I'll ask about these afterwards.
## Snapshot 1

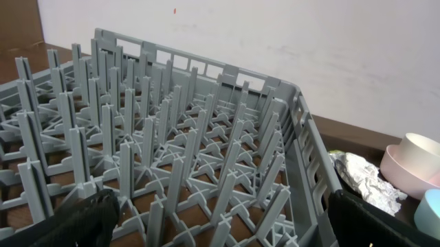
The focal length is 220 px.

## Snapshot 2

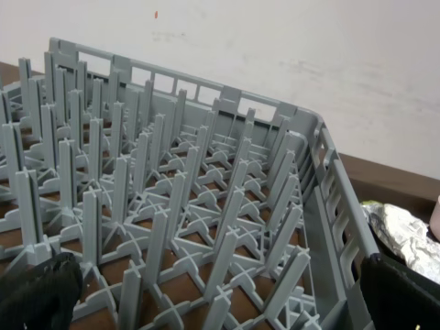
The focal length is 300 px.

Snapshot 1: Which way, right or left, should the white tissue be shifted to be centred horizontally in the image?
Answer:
left
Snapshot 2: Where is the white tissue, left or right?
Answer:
right
